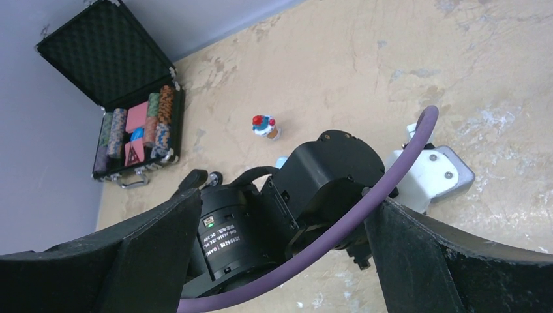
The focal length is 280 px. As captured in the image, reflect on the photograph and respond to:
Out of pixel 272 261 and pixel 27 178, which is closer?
pixel 272 261

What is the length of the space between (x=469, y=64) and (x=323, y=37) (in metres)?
0.26

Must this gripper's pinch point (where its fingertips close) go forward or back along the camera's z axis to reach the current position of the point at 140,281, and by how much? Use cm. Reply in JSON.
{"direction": "back", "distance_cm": 6.2}

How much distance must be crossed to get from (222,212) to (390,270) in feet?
0.44

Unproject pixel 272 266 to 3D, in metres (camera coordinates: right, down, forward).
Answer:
(-0.006, 0.077, 0.205)

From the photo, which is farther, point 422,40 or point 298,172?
point 422,40

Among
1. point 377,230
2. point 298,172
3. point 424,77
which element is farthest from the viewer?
point 424,77

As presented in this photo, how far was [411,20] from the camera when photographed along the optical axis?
0.47 metres

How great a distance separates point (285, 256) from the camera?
8.62 inches

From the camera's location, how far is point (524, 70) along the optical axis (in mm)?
375

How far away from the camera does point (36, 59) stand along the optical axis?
726 mm

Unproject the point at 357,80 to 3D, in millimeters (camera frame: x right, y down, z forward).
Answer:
(132, -139, 492)

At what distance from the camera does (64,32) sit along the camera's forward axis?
64.6cm

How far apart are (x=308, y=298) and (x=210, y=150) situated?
356mm

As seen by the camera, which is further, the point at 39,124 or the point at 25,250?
the point at 39,124

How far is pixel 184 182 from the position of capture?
549 millimetres

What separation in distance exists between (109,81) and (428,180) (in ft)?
2.63

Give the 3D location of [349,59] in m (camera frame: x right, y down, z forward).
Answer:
(0.122, -0.183, 0.512)

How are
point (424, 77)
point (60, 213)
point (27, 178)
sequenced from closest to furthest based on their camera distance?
point (424, 77)
point (27, 178)
point (60, 213)

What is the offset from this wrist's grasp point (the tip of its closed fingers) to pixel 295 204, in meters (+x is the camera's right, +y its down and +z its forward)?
(0.011, 0.005, 0.056)

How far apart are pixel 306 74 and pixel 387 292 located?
491 millimetres

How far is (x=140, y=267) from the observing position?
0.282 ft

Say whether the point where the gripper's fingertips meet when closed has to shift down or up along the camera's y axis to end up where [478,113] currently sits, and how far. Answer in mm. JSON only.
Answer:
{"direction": "up", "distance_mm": 91}

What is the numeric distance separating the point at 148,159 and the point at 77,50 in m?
0.31

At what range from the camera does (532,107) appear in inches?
14.16

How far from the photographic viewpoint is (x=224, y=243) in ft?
0.64

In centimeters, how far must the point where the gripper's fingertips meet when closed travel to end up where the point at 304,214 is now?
5.8
